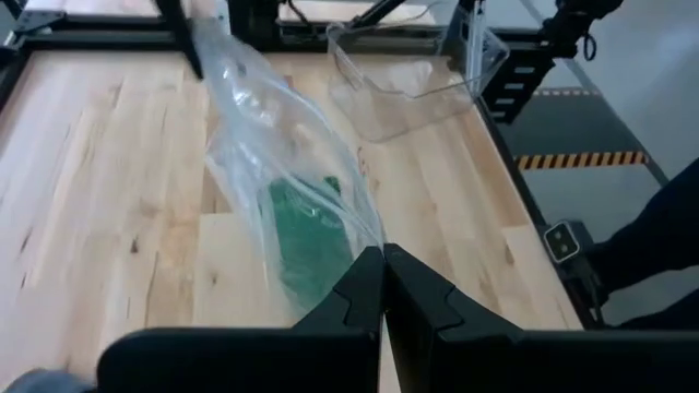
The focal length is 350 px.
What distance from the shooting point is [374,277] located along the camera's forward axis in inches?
3.12

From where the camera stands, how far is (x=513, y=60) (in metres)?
0.73

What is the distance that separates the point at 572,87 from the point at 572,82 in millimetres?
49

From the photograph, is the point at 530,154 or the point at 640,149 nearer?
the point at 530,154

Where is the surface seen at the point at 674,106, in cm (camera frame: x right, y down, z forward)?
(196.4, -57.0, 213.1)

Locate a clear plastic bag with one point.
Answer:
(277, 153)

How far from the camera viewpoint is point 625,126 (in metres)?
1.86

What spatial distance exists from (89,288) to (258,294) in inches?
7.04

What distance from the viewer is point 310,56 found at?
0.64 m

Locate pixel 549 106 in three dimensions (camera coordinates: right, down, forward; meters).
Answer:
(1.057, -0.499, 1.874)

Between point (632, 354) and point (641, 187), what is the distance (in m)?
2.13

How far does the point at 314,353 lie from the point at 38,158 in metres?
0.58

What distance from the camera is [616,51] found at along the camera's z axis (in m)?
2.38

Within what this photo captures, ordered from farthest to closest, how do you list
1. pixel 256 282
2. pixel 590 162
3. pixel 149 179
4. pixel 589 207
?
pixel 590 162 → pixel 589 207 → pixel 149 179 → pixel 256 282

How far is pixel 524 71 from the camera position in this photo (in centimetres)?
75.7

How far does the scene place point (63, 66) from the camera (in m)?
0.55

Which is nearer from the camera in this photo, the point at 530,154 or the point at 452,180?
the point at 452,180

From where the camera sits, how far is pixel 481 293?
432 millimetres
